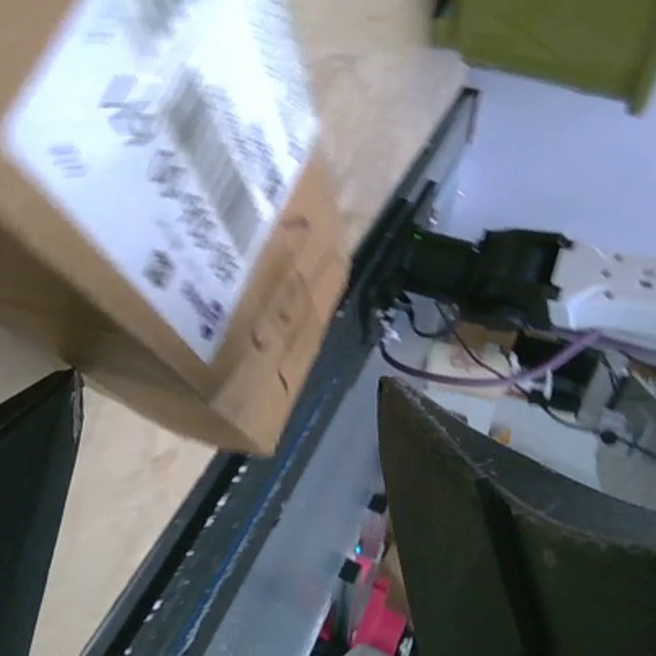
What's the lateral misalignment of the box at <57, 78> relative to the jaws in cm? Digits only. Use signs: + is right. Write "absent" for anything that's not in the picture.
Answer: -1.7
